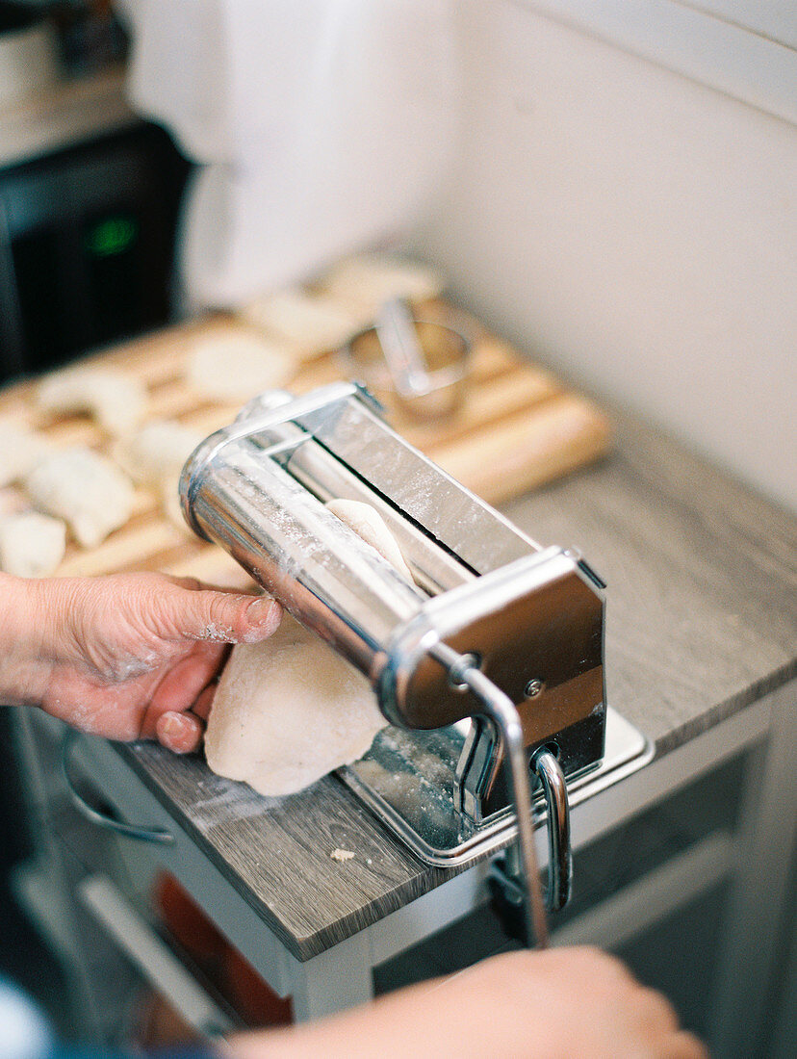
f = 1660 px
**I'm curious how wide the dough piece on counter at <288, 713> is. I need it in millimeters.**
Somewhere near 72 millimeters.

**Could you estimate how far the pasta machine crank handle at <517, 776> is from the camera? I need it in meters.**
Approximately 0.601 meters.

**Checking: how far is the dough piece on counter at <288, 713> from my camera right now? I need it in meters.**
0.675 meters from the camera.

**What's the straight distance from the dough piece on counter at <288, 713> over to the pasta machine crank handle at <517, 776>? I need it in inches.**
It comes to 4.5 inches.

